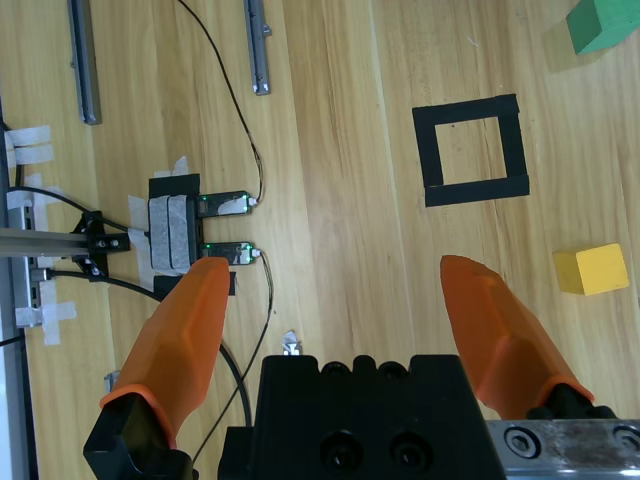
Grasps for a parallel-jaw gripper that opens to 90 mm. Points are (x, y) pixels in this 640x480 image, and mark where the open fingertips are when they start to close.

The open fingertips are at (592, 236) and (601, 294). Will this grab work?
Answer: Yes

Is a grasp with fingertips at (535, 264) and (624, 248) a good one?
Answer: Yes

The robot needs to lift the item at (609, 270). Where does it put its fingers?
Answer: [[585, 226], [596, 307]]

